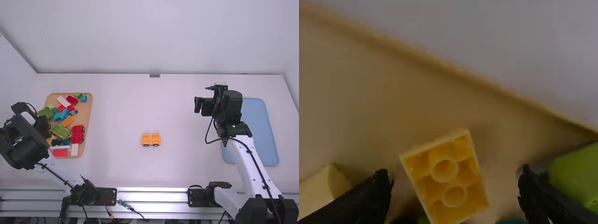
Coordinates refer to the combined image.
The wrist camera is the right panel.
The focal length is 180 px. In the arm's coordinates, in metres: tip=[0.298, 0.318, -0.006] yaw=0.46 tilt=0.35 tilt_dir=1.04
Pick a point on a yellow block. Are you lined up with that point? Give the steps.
Yellow block: at (444, 170)
Where the gripper would land: (453, 179)
Error right in the image: about -0.005 m
Error up in the image: about 0.008 m
Image right, in the arm's axes = (cos(yaw), sin(yaw)) = (cos(0.46), sin(0.46)) = (0.896, 0.444)
Image up, in the arm's axes = (-sin(yaw), cos(yaw)) = (-0.444, 0.896)
Move = error right * image right + error up * image up = -0.005 * (0.896, 0.444) + 0.008 * (-0.444, 0.896) = (-0.008, 0.005) m
New position = tip + move = (0.298, 0.318) + (-0.008, 0.005) = (0.290, 0.323) m
Length of the move = sqrt((-0.008)^2 + 0.005^2) = 0.009 m
Lined up (within 0.02 m)? 0.009 < 0.02, so yes
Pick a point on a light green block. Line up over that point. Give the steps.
Light green block: at (577, 175)
Where the gripper would land: (453, 179)
Error right in the image: about 0.064 m
Error up in the image: about 0.001 m
Image right, in the arm's axes = (cos(yaw), sin(yaw)) = (cos(0.46), sin(0.46)) = (0.896, 0.444)
Image up, in the arm's axes = (-sin(yaw), cos(yaw)) = (-0.444, 0.896)
Move = error right * image right + error up * image up = 0.064 * (0.896, 0.444) + 0.001 * (-0.444, 0.896) = (0.057, 0.029) m
New position = tip + move = (0.298, 0.318) + (0.057, 0.029) = (0.355, 0.347) m
Length of the move = sqrt(0.057^2 + 0.029^2) = 0.064 m
Lined up to begin with (within 0.02 m)? 0.064 >= 0.02, so no
